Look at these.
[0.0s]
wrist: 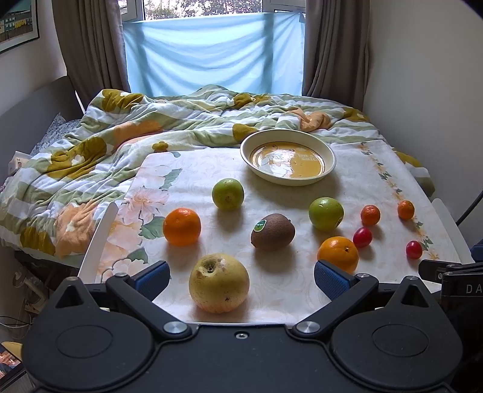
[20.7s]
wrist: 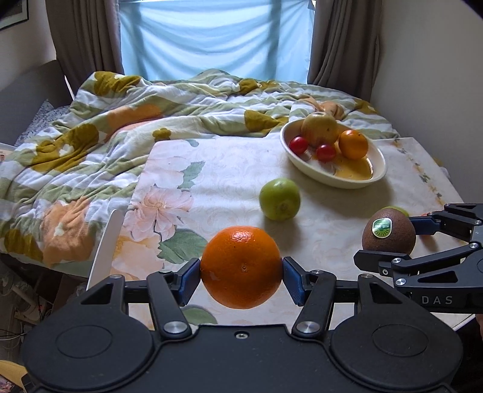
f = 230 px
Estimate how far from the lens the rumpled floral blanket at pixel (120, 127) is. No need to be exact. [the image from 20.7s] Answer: 74 cm
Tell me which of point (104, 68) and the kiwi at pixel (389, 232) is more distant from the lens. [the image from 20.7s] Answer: Point (104, 68)
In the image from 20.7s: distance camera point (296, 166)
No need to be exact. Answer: 35 cm
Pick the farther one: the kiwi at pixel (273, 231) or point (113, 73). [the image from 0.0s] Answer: Point (113, 73)
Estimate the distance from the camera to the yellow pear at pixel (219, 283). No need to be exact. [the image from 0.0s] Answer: 22 cm
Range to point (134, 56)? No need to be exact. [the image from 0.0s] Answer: 121 cm
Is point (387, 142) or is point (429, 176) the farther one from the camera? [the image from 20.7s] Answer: Point (387, 142)
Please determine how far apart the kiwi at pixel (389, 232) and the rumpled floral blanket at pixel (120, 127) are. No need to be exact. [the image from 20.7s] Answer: 90 cm
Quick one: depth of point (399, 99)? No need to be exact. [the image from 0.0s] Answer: 89 cm
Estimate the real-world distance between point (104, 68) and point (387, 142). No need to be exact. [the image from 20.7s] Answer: 154 cm
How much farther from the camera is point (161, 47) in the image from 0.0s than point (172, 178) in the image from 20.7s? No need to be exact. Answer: 87 cm
